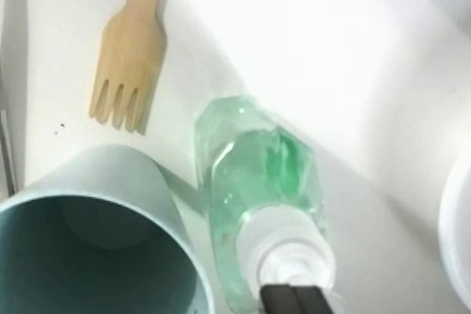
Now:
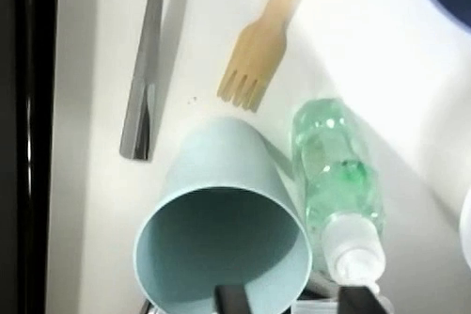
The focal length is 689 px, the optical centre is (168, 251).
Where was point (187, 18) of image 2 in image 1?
[32, 18]
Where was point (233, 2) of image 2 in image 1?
out of view
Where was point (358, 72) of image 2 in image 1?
[268, 62]
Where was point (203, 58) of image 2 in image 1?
[63, 69]
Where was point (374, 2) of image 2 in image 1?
out of view
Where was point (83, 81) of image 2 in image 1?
out of view
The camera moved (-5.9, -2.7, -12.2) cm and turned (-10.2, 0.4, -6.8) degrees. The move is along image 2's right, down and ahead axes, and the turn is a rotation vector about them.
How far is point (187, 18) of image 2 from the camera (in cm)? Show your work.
Same point in image 1: (32, 18)
Lens distortion: small
Corrected for the turn = (32, 18) rotated by (10.2, -0.4, 6.8) degrees = (54, -146)
Parallax in y = -146 − 18 = -164 px
Pixels from centre = -146 − 251 = -397 px
Depth = (focal length × move down − pixels from centre × move ahead) / parallax = (689 × (-2.7) − (-397) × (-12.2)) / (-164) = (-1860.3 − 4843.4) / (-164) = -6703.7 / (-164) = 40.9 cm
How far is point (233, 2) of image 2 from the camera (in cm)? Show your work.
Same point in image 1: out of view, so can't triangulate
Depth by eye ≈ 40.2 cm
